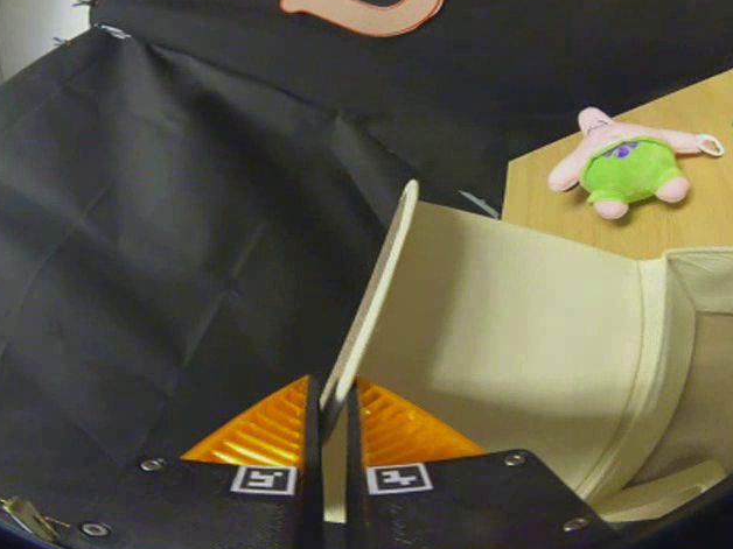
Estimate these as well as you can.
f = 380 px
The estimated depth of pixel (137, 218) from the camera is 65.6 centimetres.
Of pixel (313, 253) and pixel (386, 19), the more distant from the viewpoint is pixel (313, 253).
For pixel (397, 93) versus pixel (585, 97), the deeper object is pixel (397, 93).
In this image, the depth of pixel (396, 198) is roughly 97.8 centimetres.
